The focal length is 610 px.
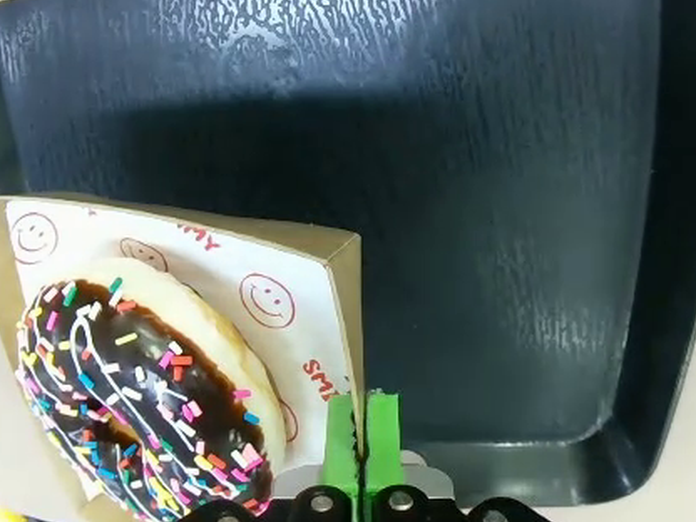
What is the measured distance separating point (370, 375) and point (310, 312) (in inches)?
4.61

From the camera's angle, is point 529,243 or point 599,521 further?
point 599,521

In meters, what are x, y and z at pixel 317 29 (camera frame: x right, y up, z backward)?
(-0.010, 0.076, -0.190)

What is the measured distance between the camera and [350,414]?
0.131 metres

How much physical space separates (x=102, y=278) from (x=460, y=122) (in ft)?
0.405

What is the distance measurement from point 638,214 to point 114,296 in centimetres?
17.5

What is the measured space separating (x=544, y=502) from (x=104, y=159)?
0.240m

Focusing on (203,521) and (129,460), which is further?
(129,460)

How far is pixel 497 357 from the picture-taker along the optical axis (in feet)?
0.794

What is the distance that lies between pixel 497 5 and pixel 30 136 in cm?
18.7

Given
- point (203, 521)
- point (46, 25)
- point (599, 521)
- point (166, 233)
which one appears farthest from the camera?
point (599, 521)

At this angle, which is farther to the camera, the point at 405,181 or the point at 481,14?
the point at 405,181

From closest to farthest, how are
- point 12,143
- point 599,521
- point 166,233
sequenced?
point 166,233, point 12,143, point 599,521

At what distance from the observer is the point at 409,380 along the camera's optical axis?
0.255 metres

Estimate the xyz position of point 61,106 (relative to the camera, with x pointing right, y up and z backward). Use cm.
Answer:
(-11.3, 6.1, -21.7)

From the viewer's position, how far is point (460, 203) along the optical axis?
8.34 inches

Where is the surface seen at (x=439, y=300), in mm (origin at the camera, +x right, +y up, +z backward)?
(35, -15, -233)

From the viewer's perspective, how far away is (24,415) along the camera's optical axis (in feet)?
1.054

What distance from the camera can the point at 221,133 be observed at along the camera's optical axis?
213 millimetres

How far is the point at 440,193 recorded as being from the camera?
0.692ft

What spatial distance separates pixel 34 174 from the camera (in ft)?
0.768

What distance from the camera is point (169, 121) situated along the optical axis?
0.214m

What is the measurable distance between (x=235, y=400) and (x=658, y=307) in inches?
6.25
